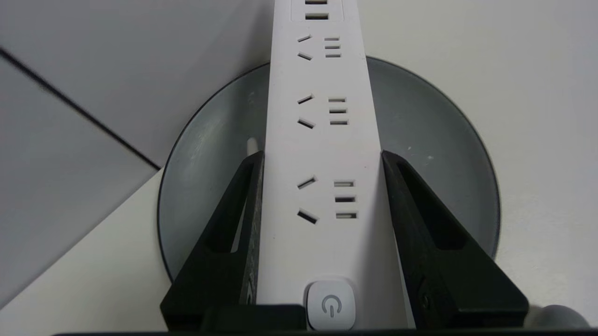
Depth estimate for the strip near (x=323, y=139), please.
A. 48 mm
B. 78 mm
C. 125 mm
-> C
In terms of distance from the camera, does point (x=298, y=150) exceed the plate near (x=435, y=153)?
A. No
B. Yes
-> A
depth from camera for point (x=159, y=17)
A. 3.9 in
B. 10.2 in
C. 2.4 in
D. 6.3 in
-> D
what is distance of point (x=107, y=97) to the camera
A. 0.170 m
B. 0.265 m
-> A
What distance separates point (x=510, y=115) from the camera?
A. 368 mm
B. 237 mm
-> B
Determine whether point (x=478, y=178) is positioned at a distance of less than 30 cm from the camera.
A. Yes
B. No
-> A
